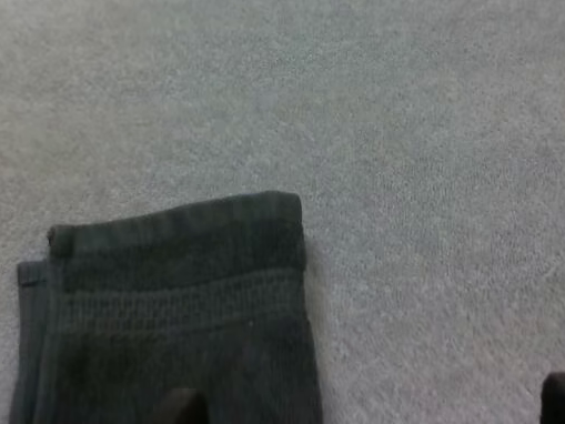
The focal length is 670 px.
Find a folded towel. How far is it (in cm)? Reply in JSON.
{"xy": [177, 312], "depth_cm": 28.3}
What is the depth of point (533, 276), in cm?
31.3
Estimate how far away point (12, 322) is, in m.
0.281
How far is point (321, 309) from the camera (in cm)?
29.8
